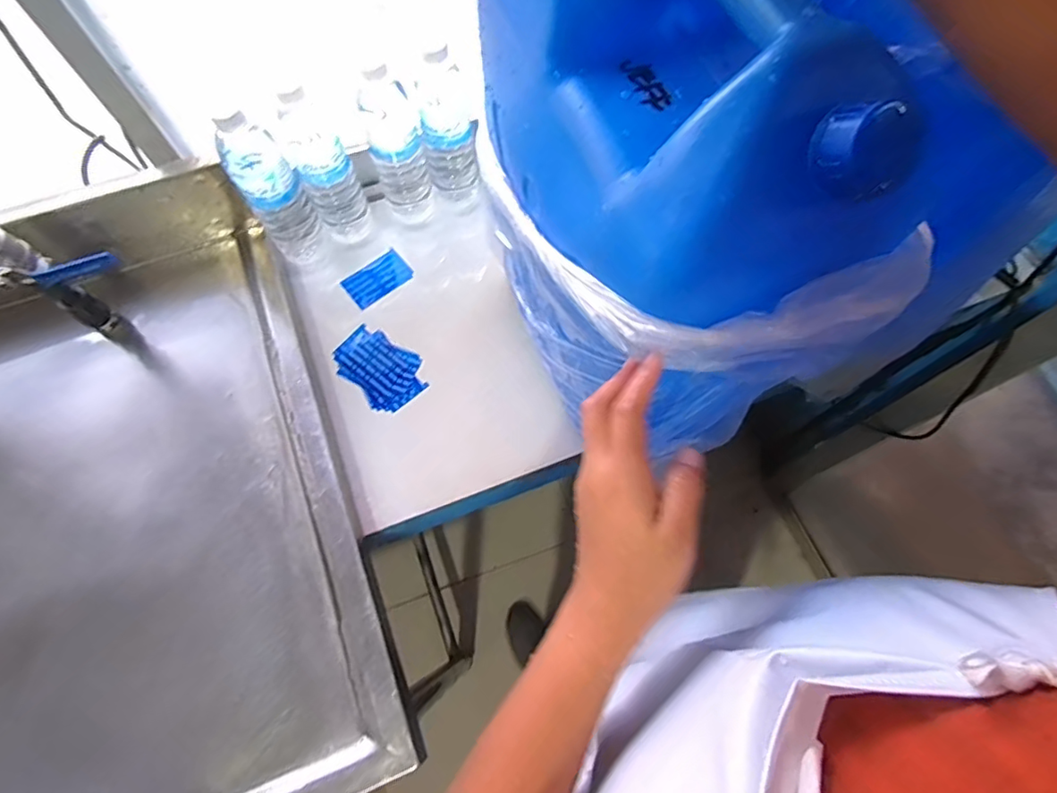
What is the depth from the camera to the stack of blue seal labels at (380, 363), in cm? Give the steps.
Edge pixels: (349, 335), (412, 400)
Actual size across the view ~ 10.5 cm
Size in the image = sqrt((412 - 349)**2 + (400 - 335)**2) = 91 px
Focal length ~ 550 px
Distance from the camera = focal length * actual size / size in the image = 550 * 10.5 / 91 = 63.5 cm
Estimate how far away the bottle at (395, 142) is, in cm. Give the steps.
Edge pixels: (375, 61), (416, 225)
Actual size across the view ~ 19.8 cm
Size in the image = sqrt((416 - 375)**2 + (225 - 61)**2) = 169 px
Distance from the camera = focal length * actual size / size in the image = 550 * 19.8 / 169 = 64.4 cm
